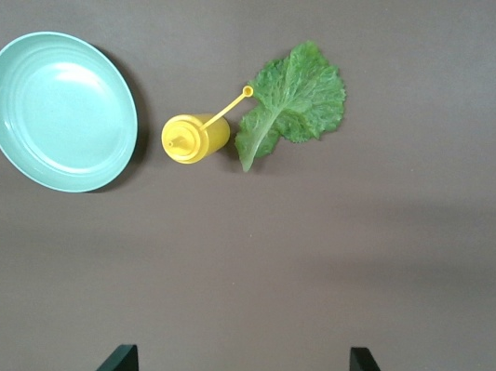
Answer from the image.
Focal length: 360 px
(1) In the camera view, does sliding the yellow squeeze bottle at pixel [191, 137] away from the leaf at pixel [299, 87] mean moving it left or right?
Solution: Left.
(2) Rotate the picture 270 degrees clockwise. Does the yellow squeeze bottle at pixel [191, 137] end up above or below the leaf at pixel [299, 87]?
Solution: Below.
